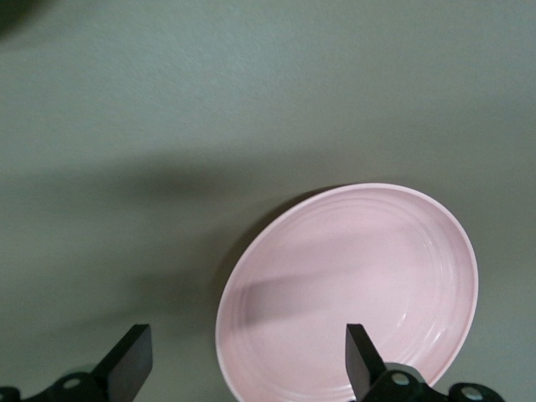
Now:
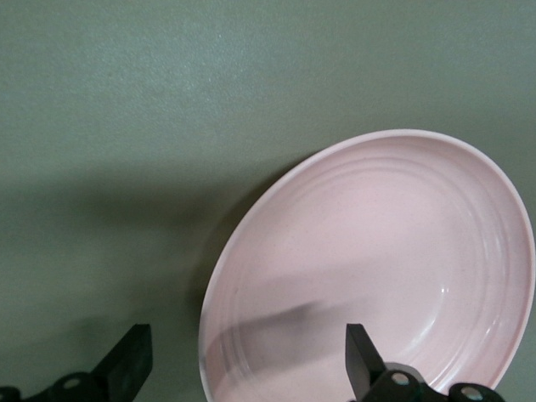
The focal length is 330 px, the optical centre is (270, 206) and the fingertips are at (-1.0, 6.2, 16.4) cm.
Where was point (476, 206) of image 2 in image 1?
[436, 239]
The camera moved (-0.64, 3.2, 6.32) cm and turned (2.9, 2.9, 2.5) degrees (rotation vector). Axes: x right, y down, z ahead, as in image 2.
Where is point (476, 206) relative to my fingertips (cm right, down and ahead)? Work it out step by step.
Same point in image 1: (436, 239)
Lens distortion: small
Corrected for the turn = (436, 239) rotated by (-2.9, -2.9, -2.5) degrees = (418, 248)
Parallax in x = 418 − 476 = -58 px
Pixels from centre = 418 − 270 = 148 px
Depth = (focal length × move right − pixels from centre × move ahead) / parallax = (330 × (-0.64) − 148 × 6.32) / (-58) = (-211.2 − 935.36) / (-58) = -1146.56 / (-58) = 19.8 cm
Right of the camera = (x − centre x) × depth / focal length = (476 − 270) × 19.8 / 330 = 12.4 cm
Down from the camera = (y − centre y) × depth / focal length = (206 − 206) × 19.8 / 330 = 0.0 cm
From the fingertips = (right, down, depth) − fingertips = (12.4, 0.0, 19.8) − (-1.0, 6.2, 16.4) = (13.4, -6.2, 3.4) cm
If I closed now, would that point be between the fingertips? no
